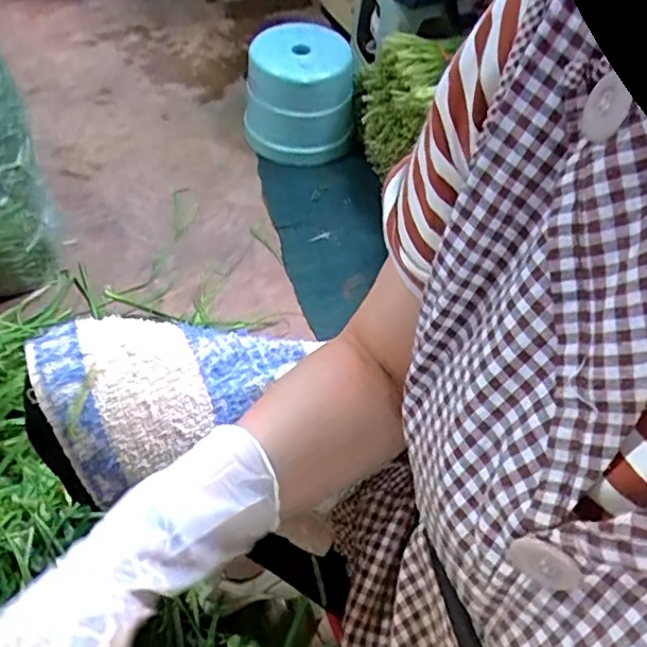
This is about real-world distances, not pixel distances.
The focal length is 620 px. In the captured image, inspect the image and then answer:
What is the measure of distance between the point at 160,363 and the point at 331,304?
0.724 m

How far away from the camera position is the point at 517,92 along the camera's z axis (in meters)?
0.238

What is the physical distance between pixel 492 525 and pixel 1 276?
3.402 ft

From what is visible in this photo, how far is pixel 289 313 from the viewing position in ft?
3.683

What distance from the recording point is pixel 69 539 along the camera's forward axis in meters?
0.768

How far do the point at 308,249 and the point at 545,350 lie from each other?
98.7 cm

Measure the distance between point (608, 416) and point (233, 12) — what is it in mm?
1850

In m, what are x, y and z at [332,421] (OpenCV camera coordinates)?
(0.005, 0.060, 0.377)

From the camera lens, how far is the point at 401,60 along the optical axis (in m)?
1.142

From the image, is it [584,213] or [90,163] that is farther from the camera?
[90,163]

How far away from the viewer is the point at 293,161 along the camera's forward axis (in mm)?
1340

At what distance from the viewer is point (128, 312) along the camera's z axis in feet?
3.648

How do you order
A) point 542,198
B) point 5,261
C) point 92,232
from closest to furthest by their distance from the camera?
point 542,198 < point 5,261 < point 92,232

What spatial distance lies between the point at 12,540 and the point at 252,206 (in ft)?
2.612

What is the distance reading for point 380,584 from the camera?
15.43 inches

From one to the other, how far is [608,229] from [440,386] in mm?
107

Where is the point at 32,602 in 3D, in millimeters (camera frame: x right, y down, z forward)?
(-126, 121, 268)

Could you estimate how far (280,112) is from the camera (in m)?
1.301

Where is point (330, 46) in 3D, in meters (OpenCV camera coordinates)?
(0.015, -0.586, 1.305)

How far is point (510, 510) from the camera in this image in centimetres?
23.1

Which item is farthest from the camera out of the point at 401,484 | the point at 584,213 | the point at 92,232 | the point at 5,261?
the point at 92,232
